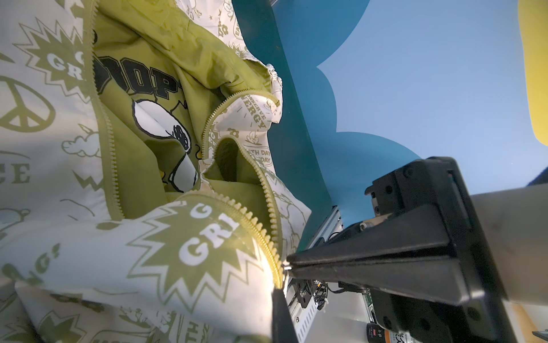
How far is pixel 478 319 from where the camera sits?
0.331 ft

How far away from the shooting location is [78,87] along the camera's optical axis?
148mm

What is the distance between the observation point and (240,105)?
0.305m

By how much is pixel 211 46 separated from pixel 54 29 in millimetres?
190

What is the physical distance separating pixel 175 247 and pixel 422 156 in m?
0.675

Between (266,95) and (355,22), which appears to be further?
(355,22)

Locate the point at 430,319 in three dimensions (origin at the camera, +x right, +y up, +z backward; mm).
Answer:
(96, -73, -114)

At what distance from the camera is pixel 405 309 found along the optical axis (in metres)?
0.129

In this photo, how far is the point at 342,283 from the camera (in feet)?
0.421

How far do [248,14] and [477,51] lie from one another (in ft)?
1.775

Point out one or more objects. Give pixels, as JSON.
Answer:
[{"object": "cartoon dog graphic", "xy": [160, 124]}]

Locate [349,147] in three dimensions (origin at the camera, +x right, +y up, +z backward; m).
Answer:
(0.268, 0.127, -0.638)

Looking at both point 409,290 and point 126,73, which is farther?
point 126,73

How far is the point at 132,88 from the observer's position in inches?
9.24

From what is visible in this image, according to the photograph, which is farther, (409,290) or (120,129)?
(120,129)

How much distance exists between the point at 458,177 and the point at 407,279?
72 millimetres

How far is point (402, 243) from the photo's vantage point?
0.352 ft

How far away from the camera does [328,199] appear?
0.703 metres
